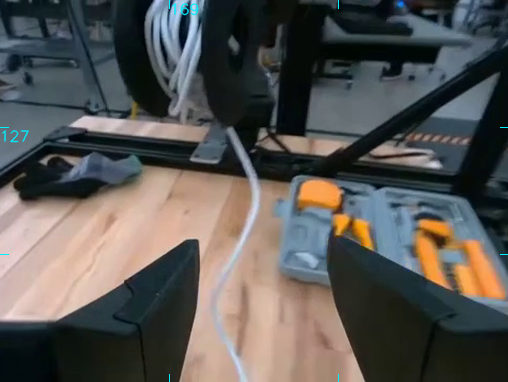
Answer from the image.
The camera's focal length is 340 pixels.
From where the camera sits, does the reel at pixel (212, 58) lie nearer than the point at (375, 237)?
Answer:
yes
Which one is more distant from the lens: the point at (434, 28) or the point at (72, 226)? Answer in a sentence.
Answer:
Of the point at (434, 28) and the point at (72, 226), the more remote from the camera is the point at (434, 28).
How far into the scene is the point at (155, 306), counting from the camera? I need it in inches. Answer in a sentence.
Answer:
The point at (155, 306) is at a depth of 2.5 inches.
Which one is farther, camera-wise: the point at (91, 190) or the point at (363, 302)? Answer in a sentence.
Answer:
Between the point at (363, 302) and the point at (91, 190), the one that lies farther from the camera is the point at (91, 190).
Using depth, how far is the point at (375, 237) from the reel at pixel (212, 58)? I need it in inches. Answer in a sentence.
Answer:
As the crow flies, the point at (375, 237) to the reel at pixel (212, 58) is 15.0 inches.
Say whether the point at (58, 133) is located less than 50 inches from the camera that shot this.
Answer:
yes
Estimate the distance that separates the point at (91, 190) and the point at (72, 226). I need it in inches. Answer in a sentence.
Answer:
The distance of the point at (91, 190) from the point at (72, 226) is about 3.1 inches.
